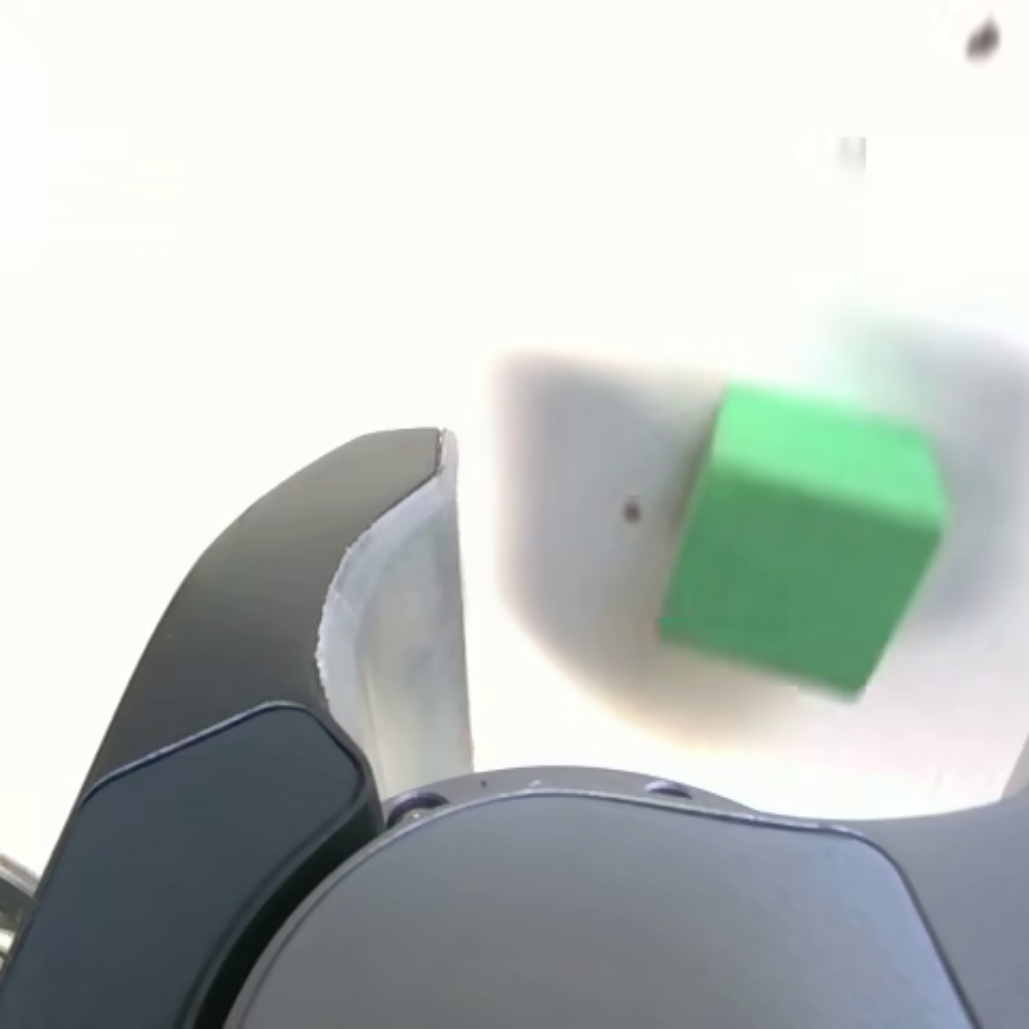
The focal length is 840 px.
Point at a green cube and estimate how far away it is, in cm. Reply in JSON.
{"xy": [813, 526], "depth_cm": 14.7}
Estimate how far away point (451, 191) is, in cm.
17.8
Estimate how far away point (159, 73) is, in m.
0.188
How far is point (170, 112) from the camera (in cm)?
19.2
